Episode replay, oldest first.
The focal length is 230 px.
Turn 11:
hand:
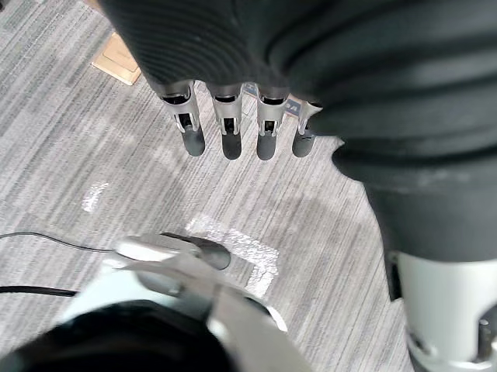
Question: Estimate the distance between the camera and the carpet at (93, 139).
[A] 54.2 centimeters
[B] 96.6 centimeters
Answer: A

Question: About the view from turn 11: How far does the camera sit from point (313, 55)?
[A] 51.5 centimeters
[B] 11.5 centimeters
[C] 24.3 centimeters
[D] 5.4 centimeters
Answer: D

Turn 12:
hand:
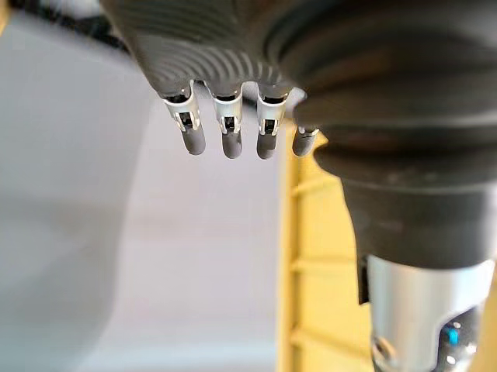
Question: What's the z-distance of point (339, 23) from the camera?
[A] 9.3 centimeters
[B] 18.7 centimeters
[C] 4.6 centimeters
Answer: C

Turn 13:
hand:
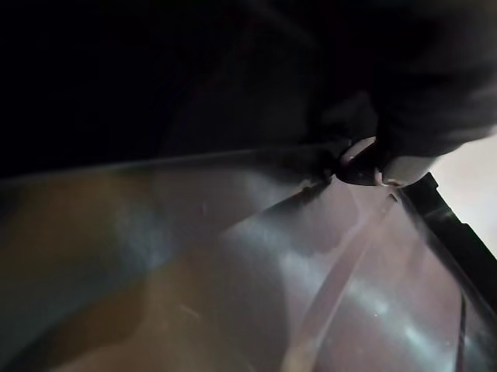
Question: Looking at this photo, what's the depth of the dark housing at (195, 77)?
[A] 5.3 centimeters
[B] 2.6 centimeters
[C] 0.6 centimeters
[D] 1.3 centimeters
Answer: A

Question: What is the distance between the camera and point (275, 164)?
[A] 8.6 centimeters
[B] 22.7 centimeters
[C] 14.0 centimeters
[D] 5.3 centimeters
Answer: A

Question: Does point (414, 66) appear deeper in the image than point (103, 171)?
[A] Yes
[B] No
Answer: B

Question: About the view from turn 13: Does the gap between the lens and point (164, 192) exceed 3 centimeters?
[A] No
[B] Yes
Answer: B

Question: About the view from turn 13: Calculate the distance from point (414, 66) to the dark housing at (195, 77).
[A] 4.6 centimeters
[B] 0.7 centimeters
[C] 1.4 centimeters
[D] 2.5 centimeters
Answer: A

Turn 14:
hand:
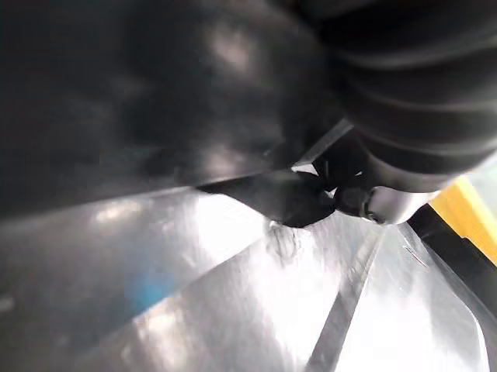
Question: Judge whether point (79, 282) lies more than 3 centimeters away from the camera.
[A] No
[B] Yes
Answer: B

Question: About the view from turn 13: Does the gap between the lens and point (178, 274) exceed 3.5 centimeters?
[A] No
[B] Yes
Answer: B

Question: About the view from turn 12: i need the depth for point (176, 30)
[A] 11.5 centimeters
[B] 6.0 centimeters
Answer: B

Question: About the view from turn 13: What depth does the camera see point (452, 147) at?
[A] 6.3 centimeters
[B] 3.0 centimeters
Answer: A

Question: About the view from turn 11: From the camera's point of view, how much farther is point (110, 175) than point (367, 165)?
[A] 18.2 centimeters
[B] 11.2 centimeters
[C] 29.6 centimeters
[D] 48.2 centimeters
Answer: D

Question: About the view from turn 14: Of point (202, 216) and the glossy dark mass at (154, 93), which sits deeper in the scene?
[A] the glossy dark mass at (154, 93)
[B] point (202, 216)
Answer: B

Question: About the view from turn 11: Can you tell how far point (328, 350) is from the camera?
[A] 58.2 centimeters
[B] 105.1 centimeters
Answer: A

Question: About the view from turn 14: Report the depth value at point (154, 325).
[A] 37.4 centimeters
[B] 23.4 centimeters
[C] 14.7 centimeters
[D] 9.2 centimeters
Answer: D

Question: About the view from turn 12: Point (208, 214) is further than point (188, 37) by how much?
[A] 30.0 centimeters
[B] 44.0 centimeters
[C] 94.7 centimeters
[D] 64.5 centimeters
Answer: D

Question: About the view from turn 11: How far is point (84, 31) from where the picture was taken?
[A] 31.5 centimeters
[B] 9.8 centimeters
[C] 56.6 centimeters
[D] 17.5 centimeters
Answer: C

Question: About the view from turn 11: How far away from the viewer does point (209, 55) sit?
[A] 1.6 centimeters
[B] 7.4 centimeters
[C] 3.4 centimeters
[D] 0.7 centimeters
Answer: B

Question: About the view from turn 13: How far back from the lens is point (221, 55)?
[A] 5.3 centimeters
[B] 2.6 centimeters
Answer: A

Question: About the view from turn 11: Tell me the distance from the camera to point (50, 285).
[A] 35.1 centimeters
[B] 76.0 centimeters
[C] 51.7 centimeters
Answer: C

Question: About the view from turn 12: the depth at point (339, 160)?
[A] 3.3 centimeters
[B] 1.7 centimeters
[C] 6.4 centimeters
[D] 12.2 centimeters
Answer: C

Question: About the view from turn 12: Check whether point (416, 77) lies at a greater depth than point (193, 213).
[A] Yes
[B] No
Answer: B

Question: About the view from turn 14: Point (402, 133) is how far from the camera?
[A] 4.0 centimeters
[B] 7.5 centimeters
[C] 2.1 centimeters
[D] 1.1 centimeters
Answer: B

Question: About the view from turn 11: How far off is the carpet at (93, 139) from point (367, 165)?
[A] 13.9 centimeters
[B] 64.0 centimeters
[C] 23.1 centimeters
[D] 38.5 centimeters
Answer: B

